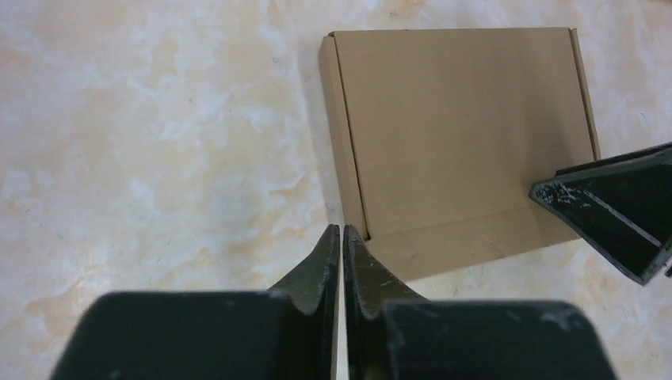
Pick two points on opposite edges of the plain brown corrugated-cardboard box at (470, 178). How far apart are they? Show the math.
Real size ≈ 15.9 cm
Opposite edges: (446, 30), (484, 261)
Size in the image = sqrt((484 - 446)^2 + (261 - 30)^2) = 234 px
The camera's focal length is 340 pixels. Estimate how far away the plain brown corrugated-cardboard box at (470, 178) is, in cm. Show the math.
Depth = focal length * real size / size in the image = 340 * 15.9 / 234 = 23.1 cm
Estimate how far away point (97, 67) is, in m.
0.211
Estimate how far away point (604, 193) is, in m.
0.188
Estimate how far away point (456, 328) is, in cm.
3.1
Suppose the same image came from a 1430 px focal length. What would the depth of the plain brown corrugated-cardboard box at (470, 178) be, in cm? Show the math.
Depth = focal length * real size / size in the image = 1430 * 15.9 / 234 = 97.2 cm
